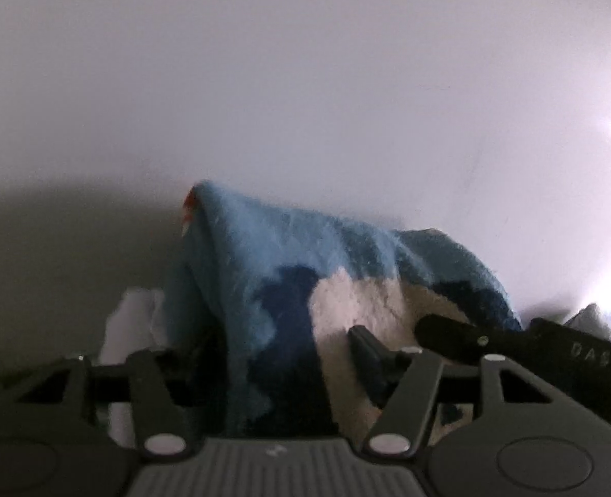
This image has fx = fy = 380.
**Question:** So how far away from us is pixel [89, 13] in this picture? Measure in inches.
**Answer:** 5.5

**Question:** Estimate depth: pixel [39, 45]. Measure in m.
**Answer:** 0.139

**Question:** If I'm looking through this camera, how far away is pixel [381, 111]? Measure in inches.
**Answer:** 8.6

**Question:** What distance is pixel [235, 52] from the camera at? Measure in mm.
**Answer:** 176

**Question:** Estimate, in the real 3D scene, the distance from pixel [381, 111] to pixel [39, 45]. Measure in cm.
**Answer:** 19.7

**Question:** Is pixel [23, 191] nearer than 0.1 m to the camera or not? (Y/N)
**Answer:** N

